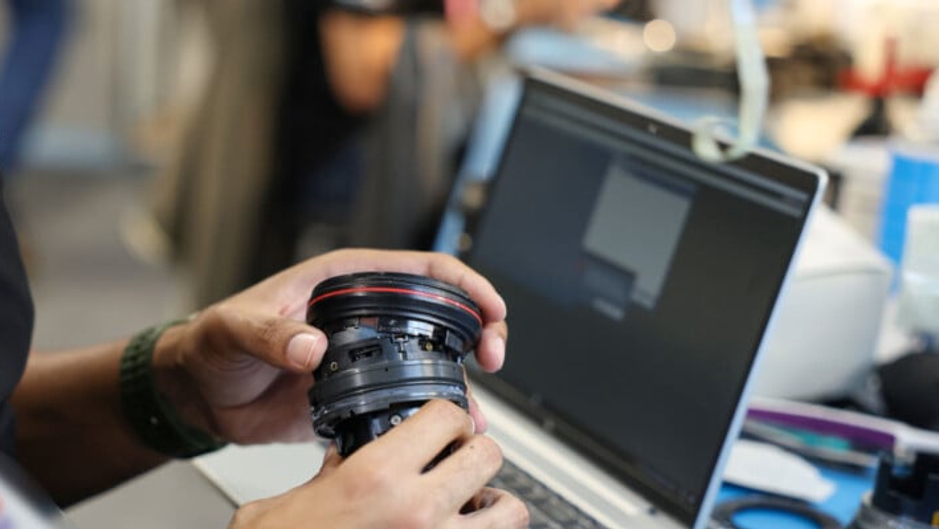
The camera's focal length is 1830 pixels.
The width across the black camera lens at column 387, row 352 works out to 9.8 centimeters.
From the viewpoint of this photo, the laptop at column 608, row 326 is 118.1 centimeters away.
A straight line from the laptop keyboard at column 546, row 508 to the laptop at column 608, row 326 would be 13.7 centimeters long.
